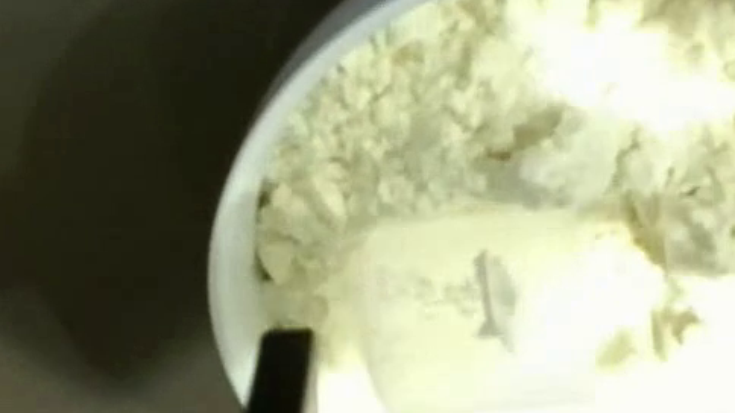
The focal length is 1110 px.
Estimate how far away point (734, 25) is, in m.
0.216
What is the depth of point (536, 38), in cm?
21.8
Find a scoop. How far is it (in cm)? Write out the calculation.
Location: (504, 296)
Edges: (351, 323), (661, 295)
Size in pixels = sqrt((661 - 351)^2 + (323 - 295)^2) = 311 px
Actual size: about 6.7 cm
Depth = focal length * actual size / size in pixels = 1110 * 6.7 / 311 = 23.9 cm
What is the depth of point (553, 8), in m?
0.217
